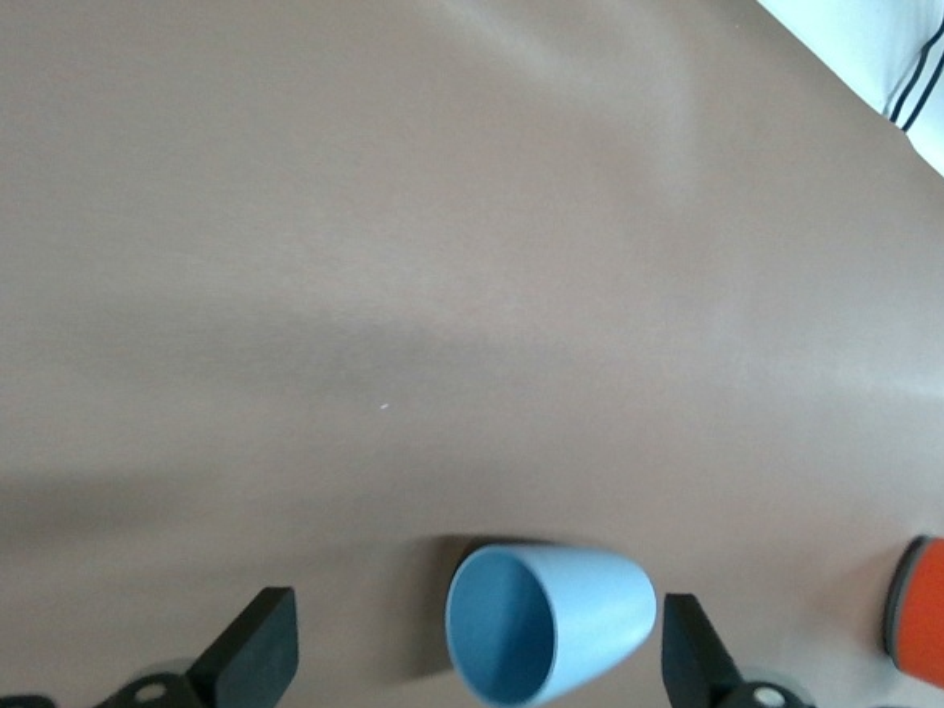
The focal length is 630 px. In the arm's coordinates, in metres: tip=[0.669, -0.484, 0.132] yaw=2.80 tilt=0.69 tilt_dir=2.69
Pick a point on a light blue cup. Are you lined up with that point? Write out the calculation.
Light blue cup: pixel (563, 631)
Going straight down, the gripper lands at: (296, 504)
Error right in the picture ≈ 0.093 m
Error up in the picture ≈ -0.066 m
Picture right, in the arm's axes = (cos(yaw), sin(yaw)) = (cos(2.80), sin(2.80)) = (-0.942, 0.335)
Picture up, in the arm's axes = (-sin(yaw), cos(yaw)) = (-0.335, -0.942)
Move = error right × picture right + error up × picture up = 0.093 × (-0.942, 0.335) + (-0.066) × (-0.335, -0.942) = (-0.065, 0.093) m
Goal = tip + move = (0.669, -0.484) + (-0.065, 0.093) = (0.604, -0.391) m
Length of the move = √((-0.065)² + 0.093²) = 0.113 m
Lined up (within 0.02 m)? 0.113 ≥ 0.02, so no
